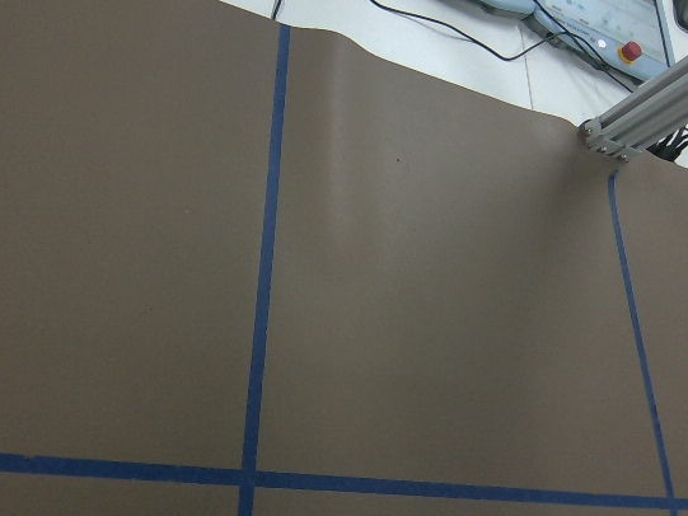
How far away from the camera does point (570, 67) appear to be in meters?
0.921

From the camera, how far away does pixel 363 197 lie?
51.7 cm

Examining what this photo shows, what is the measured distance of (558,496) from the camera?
0.495m

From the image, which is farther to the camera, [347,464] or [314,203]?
[314,203]

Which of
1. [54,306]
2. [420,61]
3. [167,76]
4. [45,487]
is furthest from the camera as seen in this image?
[420,61]

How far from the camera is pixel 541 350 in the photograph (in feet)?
1.786

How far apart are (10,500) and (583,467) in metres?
0.438

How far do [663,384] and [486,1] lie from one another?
1.846 ft

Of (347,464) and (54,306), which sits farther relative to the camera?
(347,464)

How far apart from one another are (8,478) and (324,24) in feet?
1.950

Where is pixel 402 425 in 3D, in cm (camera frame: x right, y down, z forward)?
(4.4, 12.8, 45.6)

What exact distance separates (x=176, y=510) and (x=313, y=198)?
10.03 inches

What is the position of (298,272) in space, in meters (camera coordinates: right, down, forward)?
(-0.036, 0.011, 0.462)

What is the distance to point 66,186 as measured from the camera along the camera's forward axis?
1.331ft

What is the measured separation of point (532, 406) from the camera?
1.697ft

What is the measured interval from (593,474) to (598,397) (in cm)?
7.1

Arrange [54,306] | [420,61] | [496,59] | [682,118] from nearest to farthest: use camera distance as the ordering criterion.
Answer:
1. [54,306]
2. [682,118]
3. [420,61]
4. [496,59]

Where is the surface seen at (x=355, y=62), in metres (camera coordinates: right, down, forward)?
(0.011, -0.189, 0.569)

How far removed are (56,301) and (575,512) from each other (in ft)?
1.427

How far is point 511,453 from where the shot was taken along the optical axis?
19.30 inches

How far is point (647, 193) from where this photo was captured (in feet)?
2.309

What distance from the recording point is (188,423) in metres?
0.386

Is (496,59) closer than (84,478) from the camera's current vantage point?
No
